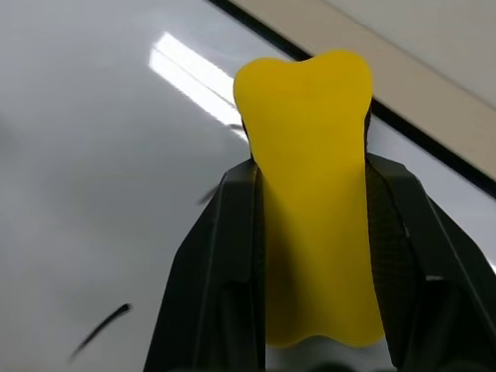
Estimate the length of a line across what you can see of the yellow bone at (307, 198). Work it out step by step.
True span ≈ 6.4 cm
Edge pixels: (301, 62), (314, 335)
Span in pixels = sqrt((314 - 301)^2 + (335 - 62)^2) = 273 px
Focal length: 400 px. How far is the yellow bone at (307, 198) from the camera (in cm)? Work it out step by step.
Depth = focal length * true span / span in pixels = 400 * 6.4 / 273 = 9.4 cm
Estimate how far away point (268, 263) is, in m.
0.089
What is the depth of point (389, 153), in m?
0.119
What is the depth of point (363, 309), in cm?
8.6
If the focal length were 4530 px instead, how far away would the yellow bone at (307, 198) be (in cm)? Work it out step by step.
Depth = focal length * true span / span in pixels = 4530 * 6.4 / 273 = 106.2 cm
